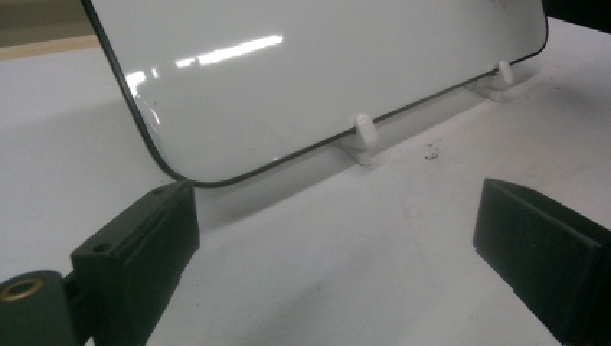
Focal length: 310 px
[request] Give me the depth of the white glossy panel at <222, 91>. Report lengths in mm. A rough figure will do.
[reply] From the lens, the white glossy panel at <222, 91> is about 165 millimeters away.
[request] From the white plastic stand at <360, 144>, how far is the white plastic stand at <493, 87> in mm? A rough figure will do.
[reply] The segment joining the white plastic stand at <360, 144> and the white plastic stand at <493, 87> has a length of 170 millimeters.
